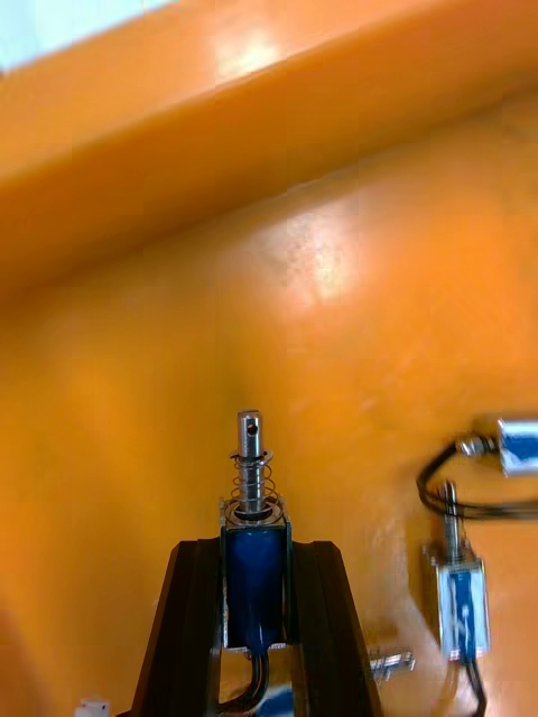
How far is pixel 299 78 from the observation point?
0.237ft

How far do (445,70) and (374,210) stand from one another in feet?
0.150

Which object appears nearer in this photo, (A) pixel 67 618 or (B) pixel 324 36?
(B) pixel 324 36

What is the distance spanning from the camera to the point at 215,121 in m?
0.076

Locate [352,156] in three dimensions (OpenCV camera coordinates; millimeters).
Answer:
(27, -55, 126)

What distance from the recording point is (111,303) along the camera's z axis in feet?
0.448

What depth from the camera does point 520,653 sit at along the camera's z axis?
0.150 metres

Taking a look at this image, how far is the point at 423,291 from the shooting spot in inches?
5.38

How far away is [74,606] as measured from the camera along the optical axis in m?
0.147

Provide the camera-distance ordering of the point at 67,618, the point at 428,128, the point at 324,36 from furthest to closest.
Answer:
the point at 67,618 > the point at 428,128 > the point at 324,36

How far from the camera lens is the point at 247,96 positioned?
7.2 centimetres

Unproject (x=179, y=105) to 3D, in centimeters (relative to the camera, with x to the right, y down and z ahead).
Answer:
(-1.2, -3.8, 6.8)

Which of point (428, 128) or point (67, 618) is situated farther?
point (67, 618)

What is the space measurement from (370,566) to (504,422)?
0.065 metres

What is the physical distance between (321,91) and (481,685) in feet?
0.589

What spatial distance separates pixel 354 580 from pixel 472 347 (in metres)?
0.086

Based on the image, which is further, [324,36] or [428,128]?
[428,128]

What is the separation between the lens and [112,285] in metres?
0.136

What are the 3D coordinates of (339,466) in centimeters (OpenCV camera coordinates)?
(2.6, 3.8, 14.2)

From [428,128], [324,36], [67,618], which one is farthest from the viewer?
[67,618]

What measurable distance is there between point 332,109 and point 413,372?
0.272 ft

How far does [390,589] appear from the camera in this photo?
147mm

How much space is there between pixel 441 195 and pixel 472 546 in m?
0.115
